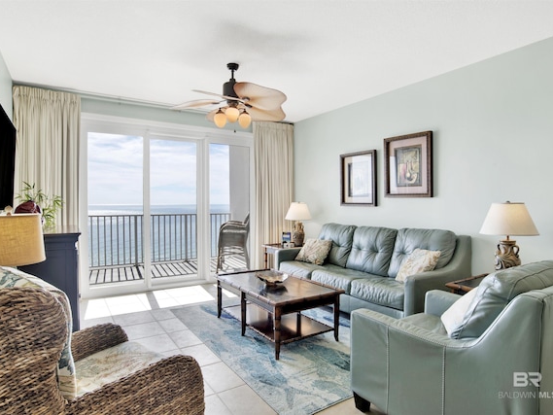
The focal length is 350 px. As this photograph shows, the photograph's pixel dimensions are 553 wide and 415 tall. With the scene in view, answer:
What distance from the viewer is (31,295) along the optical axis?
0.97m

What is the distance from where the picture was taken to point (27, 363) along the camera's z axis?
976mm

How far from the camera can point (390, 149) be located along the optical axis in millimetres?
4285

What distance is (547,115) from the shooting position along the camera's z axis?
2.99m

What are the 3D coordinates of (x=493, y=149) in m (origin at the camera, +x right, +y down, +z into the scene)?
(2.04, -0.55, 3.35)

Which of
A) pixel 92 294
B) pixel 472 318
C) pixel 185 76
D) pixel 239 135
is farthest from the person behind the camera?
pixel 239 135

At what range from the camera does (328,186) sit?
5234mm

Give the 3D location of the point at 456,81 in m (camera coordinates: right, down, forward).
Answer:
(1.83, -1.29, 3.62)

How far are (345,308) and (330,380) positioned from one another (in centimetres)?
127

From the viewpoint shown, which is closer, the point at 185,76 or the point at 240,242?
the point at 185,76

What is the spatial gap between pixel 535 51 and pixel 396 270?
2335mm

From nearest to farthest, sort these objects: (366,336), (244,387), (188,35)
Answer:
(366,336) → (244,387) → (188,35)

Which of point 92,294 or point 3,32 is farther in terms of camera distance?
point 92,294

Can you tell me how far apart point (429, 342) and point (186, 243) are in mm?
4517

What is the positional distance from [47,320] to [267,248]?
4.30 m

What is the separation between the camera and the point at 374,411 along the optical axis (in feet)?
6.90

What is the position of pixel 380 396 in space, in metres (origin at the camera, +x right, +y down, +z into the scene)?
(0.57, 1.03, 1.94)

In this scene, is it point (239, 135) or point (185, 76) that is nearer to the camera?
point (185, 76)

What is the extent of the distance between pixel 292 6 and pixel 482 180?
2.43 meters

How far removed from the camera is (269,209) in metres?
5.72

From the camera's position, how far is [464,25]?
2701 mm

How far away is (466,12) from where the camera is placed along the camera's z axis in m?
2.51

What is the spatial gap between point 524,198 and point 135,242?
477cm
